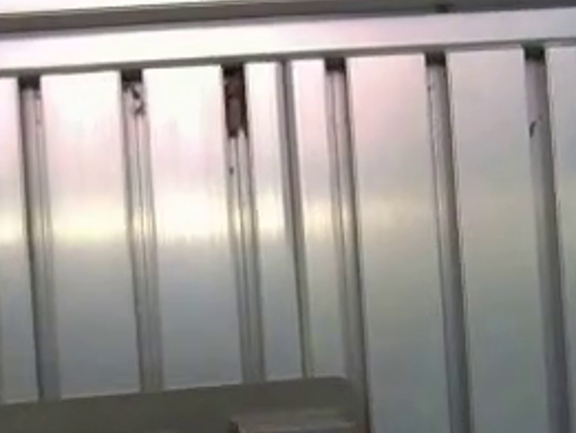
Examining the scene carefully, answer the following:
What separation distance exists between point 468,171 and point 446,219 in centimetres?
2.1

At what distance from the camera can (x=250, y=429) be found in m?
0.30

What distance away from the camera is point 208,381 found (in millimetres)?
334

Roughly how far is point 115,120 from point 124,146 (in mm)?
11

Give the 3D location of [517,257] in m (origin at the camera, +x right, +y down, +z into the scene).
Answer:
(0.090, 0.017, 0.353)

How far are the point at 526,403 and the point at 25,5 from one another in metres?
0.25

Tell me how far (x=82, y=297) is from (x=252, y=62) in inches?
4.48

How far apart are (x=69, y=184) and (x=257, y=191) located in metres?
0.07

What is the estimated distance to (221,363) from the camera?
1.102 feet

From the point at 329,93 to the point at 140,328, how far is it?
12.0 centimetres

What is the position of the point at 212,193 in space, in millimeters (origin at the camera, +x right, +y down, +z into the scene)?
(-30, -8, 345)

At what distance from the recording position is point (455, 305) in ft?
1.15

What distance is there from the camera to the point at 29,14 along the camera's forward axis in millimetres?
347

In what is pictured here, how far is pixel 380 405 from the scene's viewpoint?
0.34 metres

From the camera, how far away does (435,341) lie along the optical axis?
0.35 metres

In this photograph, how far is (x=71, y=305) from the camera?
0.34 meters

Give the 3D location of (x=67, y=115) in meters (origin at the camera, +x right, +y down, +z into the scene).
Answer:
(-0.086, -0.039, 0.344)

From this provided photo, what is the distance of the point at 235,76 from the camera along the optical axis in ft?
1.17
